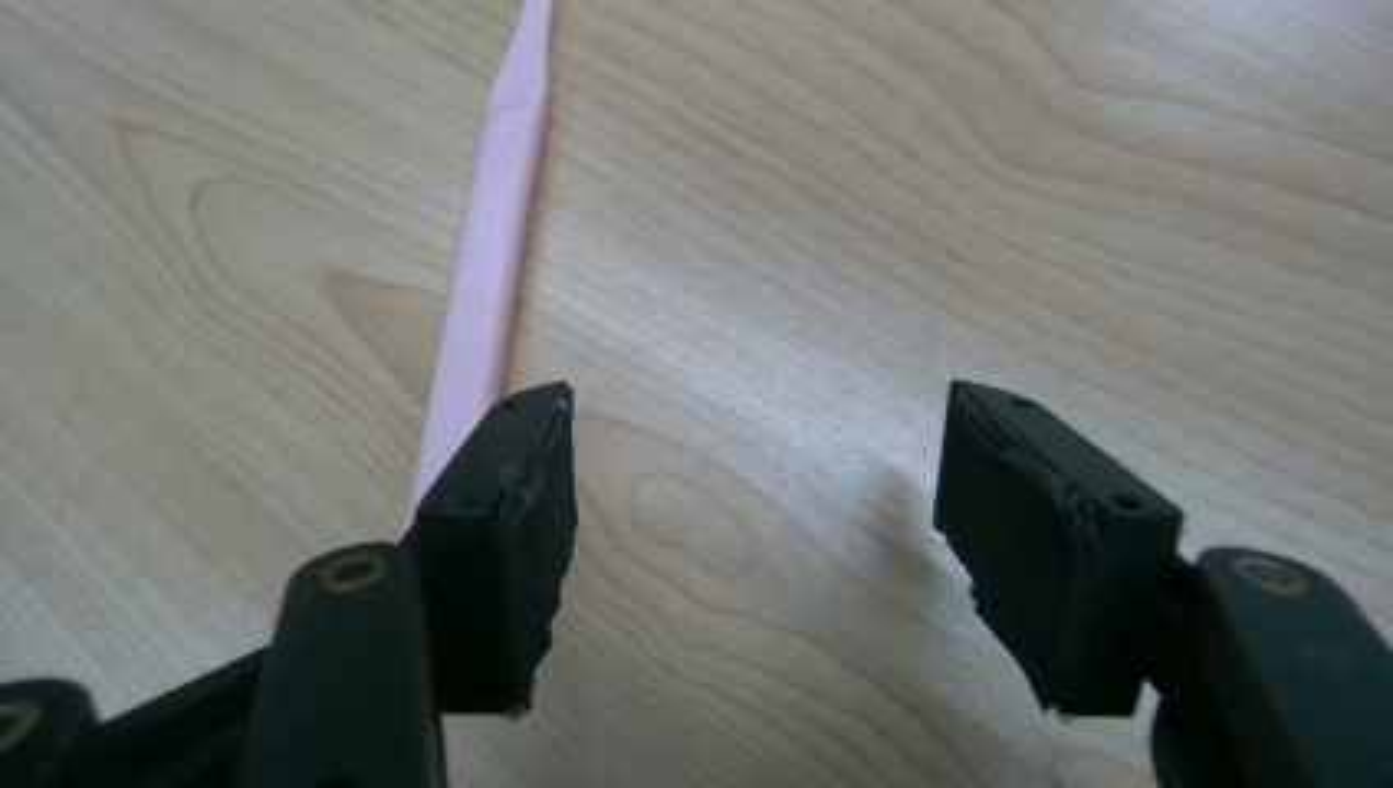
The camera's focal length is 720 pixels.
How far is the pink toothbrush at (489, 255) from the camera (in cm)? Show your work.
True span ≈ 1.2 cm
Endpoints: (460, 250), (522, 262)
Span in pixels = √((522 - 460)² + (262 - 250)²) = 63 px
Depth = focal length · true span / span in pixels = 720 · 1.2 / 63 = 13.7 cm
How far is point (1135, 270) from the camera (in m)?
0.14
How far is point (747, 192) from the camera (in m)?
0.15
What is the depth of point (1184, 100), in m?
0.15
